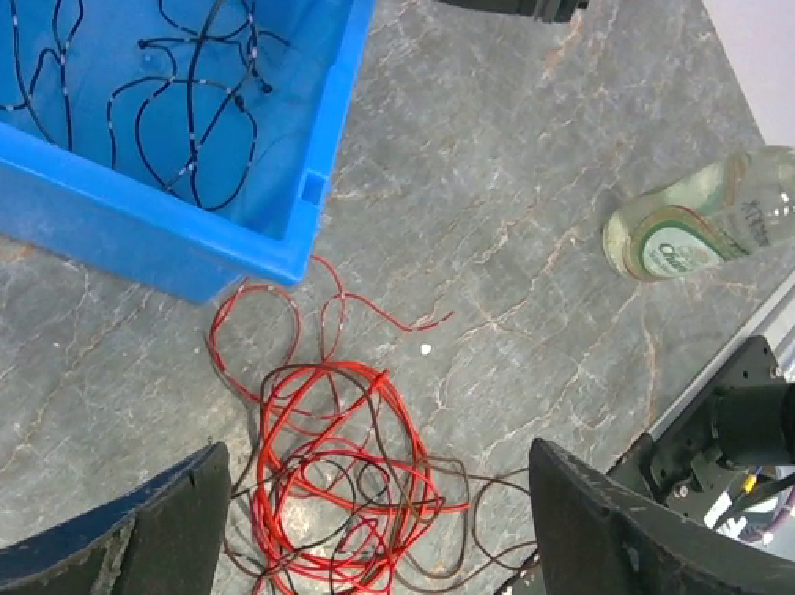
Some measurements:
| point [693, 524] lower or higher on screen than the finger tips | lower |
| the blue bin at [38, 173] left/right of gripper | left |
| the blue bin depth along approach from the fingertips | 8.3 centimetres |
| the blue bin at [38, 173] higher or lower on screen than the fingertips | higher |
